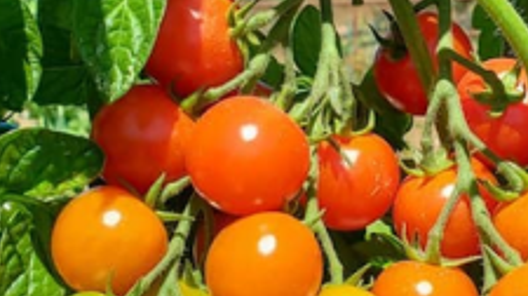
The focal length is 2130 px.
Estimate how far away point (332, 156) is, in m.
0.51
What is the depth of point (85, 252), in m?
0.49
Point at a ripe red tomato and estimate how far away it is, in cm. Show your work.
Pixel: (247, 156)
Endpoints: (191, 142), (306, 172)
Size in pixels = √((306 - 191)² + (172 - 142)²) = 119 px
Physical size ≈ 2.7 cm
Distance = focal length × physical size / size in pixels = 2130 × 2.7 / 119 = 48.3 cm
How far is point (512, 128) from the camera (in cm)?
54.4
